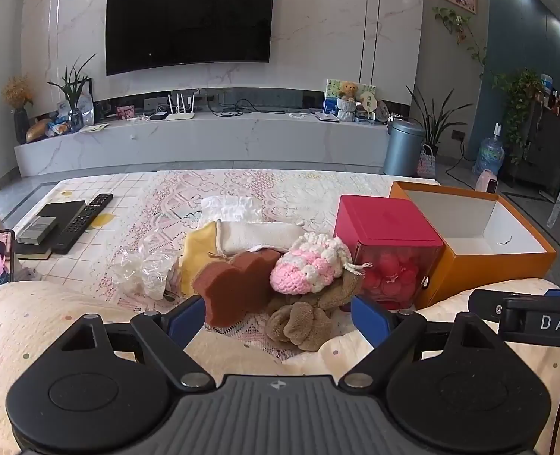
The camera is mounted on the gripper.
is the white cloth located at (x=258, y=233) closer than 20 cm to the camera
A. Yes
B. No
B
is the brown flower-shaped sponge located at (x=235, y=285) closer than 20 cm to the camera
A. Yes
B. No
B
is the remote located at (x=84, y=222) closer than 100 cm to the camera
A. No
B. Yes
B
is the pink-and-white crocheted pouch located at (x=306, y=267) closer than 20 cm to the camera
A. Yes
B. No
B
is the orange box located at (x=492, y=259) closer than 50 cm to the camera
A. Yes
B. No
A
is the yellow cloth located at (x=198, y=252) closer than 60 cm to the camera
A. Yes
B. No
A
